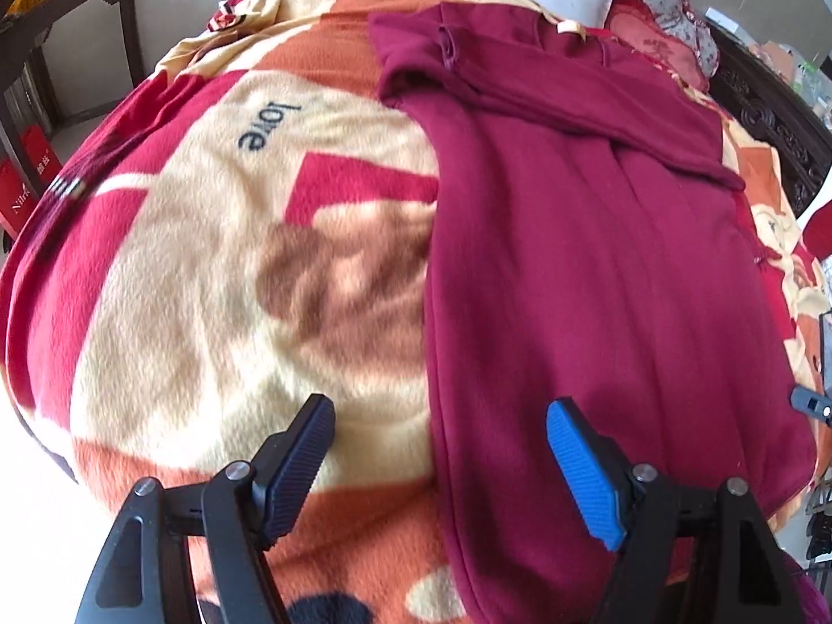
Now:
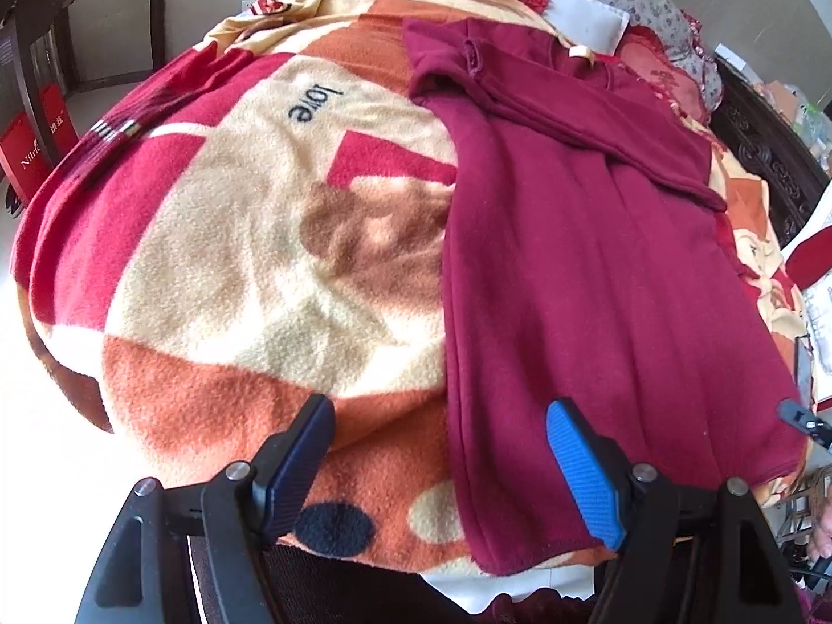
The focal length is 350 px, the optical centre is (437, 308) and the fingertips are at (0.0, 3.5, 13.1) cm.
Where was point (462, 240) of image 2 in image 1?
[447, 272]
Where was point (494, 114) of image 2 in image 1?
[479, 108]
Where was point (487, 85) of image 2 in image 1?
[467, 75]
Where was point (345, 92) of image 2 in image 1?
[303, 106]
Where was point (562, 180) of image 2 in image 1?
[563, 178]
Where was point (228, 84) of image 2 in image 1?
[176, 117]
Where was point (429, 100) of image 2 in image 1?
[402, 101]
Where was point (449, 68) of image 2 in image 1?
[421, 61]
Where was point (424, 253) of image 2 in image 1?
[403, 299]
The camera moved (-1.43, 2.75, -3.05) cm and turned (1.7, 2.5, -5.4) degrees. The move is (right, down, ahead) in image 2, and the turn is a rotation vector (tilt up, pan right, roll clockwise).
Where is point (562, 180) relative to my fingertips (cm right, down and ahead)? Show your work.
Same point in image 1: (563, 178)
Lens distortion: too large to triangulate
Depth ~ 23.7 cm
Right of the camera ~ 9.3 cm
Down from the camera ~ -9.5 cm
Offset = (right, down, depth) - fingertips = (9.3, -9.5, 23.7) - (0.0, 3.5, 13.1) = (9.3, -13.0, 10.6) cm
Would closing now pinch that exact spot? no
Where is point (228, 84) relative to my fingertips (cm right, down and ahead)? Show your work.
Same point in image 1: (176, 117)
Lens distortion: too large to triangulate
Depth ~ 18.9 cm
Right of the camera ~ -15.9 cm
Down from the camera ~ -17.0 cm
Offset = (right, down, depth) - fingertips = (-15.9, -17.0, 18.9) - (0.0, 3.5, 13.1) = (-15.9, -20.5, 5.8) cm
Would closing now pinch that exact spot? no
